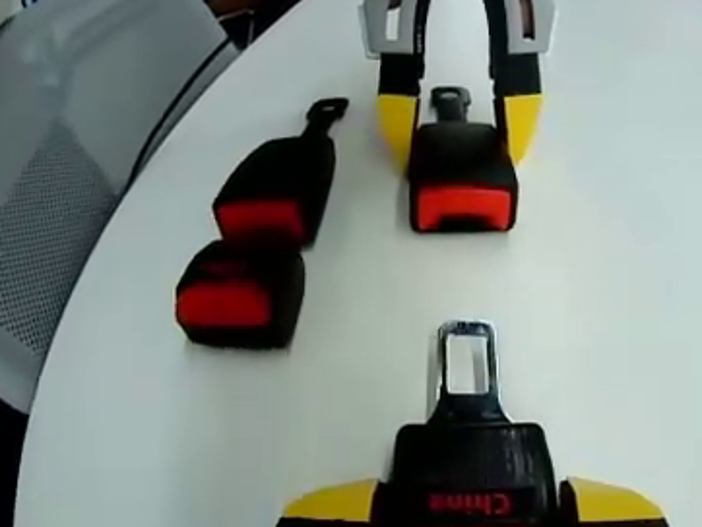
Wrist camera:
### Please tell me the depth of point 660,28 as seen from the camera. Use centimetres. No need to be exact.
39 cm or so.

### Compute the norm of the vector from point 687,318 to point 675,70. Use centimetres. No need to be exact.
Close to 34 cm.

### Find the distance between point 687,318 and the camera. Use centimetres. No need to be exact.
Roughly 14 cm from the viewpoint.

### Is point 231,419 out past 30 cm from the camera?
no

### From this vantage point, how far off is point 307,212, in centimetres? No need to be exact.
Point 307,212 sits about 19 cm away.

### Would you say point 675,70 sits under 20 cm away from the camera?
no

